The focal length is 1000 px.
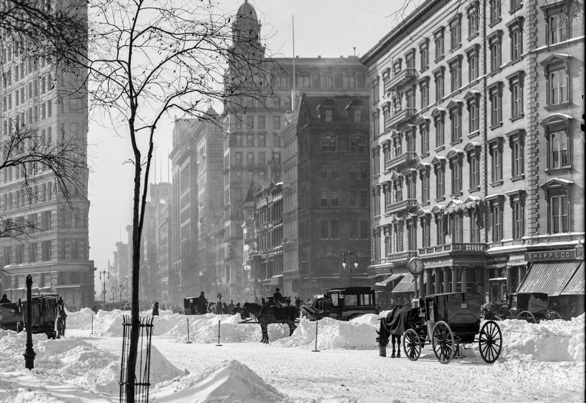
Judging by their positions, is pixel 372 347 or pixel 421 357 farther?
pixel 372 347

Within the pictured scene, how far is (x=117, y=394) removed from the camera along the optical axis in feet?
64.5

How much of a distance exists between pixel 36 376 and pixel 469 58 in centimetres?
5139

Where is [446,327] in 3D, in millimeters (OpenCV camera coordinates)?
(4047, 3333, 26406)

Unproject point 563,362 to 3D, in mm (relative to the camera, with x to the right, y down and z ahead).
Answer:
(6400, 3820, 23672)

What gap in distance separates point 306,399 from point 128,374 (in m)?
3.00

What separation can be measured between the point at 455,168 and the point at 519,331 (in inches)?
1617

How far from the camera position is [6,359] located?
89.7ft

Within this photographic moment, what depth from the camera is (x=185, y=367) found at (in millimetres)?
27766

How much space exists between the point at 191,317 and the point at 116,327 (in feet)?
21.3

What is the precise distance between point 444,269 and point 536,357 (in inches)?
1657

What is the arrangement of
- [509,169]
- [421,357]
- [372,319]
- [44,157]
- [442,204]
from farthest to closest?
1. [442,204]
2. [509,169]
3. [372,319]
4. [421,357]
5. [44,157]

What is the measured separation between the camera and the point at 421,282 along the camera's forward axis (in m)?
69.6

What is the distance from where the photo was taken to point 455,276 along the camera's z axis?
217 ft

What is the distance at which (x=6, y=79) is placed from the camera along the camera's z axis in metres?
13.9

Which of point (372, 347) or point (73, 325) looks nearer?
point (372, 347)

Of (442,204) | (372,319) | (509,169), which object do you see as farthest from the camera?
(442,204)

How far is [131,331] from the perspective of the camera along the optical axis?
1579 centimetres

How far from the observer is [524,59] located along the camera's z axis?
196 ft

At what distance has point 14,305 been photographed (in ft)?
160

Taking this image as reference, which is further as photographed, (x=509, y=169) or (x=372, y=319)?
(x=509, y=169)

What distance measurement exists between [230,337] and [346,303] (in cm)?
630

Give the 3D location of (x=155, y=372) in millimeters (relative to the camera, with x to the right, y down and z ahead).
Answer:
(-2988, 3719, 21812)
